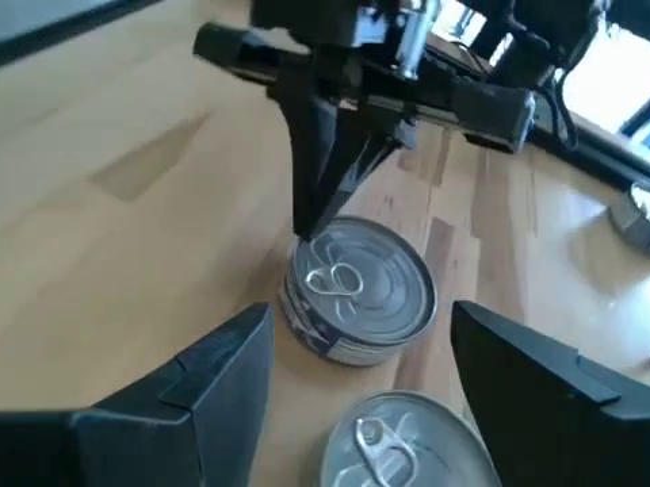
Depth of the green tin seen at (406,444) from the viewer?
The green tin seen at (406,444) sits about 19.1 cm away.
Which object has the greater depth, pixel (297,395) or pixel (604,104)?
It would be pixel (604,104).
From the camera, how far is pixel (325,245)?
The depth is 25.2 cm.
